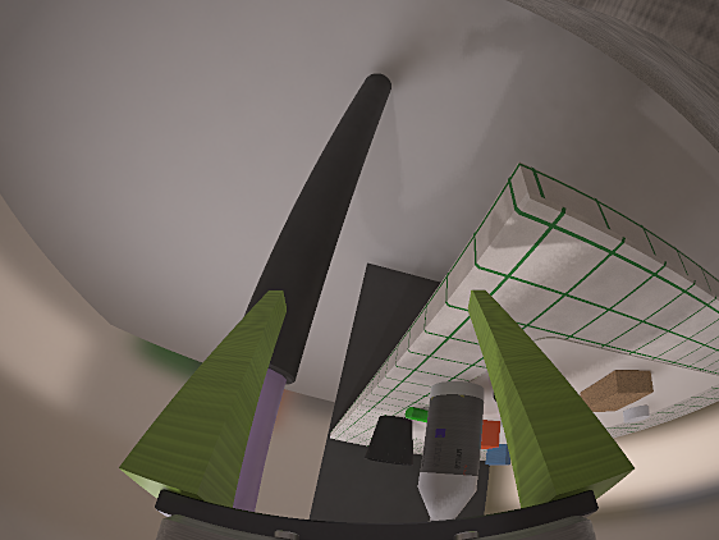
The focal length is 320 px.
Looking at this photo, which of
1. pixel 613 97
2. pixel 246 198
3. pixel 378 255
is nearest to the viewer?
pixel 613 97

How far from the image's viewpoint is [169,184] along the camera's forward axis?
1.439 meters

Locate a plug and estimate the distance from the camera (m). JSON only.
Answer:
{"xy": [416, 413], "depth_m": 0.427}

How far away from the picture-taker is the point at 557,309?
18.1cm

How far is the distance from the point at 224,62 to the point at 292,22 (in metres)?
0.299

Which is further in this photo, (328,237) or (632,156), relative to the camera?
(632,156)

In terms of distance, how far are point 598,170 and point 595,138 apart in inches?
5.67

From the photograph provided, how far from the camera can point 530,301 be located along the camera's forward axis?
0.181 meters

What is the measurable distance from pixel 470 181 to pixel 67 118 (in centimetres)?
214.4

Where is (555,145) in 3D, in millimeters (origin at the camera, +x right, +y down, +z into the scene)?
(680, -445, 896)

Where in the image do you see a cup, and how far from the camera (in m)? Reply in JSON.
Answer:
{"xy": [392, 442], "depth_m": 0.483}

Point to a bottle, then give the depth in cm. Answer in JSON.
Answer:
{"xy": [452, 448], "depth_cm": 27.1}

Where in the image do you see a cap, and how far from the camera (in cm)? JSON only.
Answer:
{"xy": [636, 413], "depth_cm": 32.1}

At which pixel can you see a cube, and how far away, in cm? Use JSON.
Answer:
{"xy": [490, 434], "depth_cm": 43.8}

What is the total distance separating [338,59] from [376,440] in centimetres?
103.2

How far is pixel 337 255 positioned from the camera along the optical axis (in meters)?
1.657

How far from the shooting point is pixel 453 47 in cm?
74.4

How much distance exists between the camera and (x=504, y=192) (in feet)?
0.485

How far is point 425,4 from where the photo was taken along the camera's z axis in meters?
0.654

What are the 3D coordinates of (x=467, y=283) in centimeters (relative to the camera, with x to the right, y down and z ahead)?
(6.4, 0.8, 18.0)

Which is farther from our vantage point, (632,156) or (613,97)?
(632,156)

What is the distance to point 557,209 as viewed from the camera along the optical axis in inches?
4.84

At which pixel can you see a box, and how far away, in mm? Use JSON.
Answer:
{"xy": [618, 389], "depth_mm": 222}
